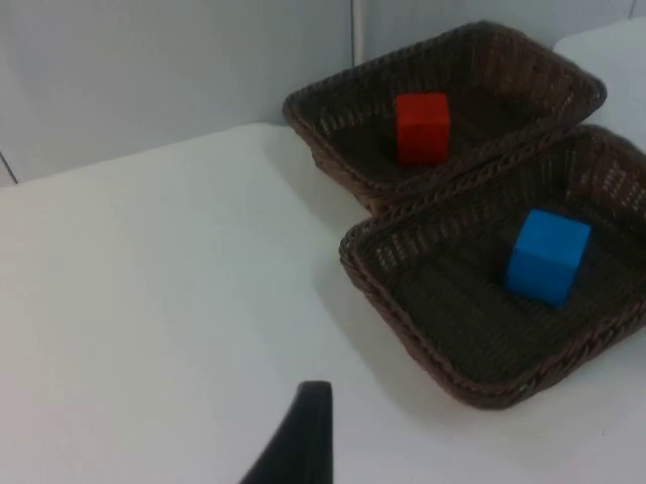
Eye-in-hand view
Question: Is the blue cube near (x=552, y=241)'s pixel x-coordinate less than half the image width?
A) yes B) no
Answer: B)

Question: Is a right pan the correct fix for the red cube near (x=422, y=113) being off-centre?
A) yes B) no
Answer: A)

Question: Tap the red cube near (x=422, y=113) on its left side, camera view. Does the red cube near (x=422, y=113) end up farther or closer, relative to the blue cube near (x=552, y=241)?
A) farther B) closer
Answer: B)

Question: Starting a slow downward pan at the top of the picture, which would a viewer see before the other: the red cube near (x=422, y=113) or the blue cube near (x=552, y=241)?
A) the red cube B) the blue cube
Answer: A)

